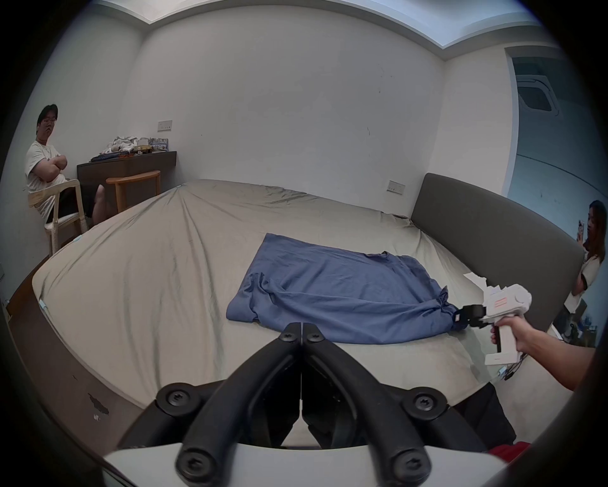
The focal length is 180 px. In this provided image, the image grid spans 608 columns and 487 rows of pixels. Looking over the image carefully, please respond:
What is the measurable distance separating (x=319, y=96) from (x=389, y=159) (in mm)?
774

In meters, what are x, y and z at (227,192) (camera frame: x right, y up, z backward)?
(-0.500, 0.336, -1.071)

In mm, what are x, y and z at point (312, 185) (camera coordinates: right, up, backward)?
(63, 486, -1431)

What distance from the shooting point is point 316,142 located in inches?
50.02

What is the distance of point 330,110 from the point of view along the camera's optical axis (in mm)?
1145

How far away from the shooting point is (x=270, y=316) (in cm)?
34.2

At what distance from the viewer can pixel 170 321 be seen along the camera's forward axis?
26.2cm

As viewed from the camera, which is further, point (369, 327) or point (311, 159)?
point (311, 159)

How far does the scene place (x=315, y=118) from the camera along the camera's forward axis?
1178 millimetres

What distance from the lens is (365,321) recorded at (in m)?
0.38

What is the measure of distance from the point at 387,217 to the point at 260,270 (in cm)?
128.5

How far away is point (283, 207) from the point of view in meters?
1.00

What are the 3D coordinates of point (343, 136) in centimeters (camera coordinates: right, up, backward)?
(31.2, 86.0, -124.8)

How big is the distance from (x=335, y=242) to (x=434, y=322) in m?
0.47

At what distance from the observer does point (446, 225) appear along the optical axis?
1064 millimetres

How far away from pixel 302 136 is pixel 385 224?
2.996 ft

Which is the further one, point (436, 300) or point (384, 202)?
point (384, 202)

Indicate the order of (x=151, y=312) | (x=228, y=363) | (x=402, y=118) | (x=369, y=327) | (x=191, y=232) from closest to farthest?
1. (x=228, y=363)
2. (x=151, y=312)
3. (x=369, y=327)
4. (x=191, y=232)
5. (x=402, y=118)

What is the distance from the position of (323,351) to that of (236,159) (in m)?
1.54

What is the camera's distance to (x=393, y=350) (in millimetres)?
313

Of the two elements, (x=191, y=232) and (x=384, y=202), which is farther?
(x=384, y=202)

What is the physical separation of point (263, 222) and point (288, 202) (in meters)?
0.41

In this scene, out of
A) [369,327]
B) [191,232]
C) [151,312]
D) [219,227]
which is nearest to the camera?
[151,312]
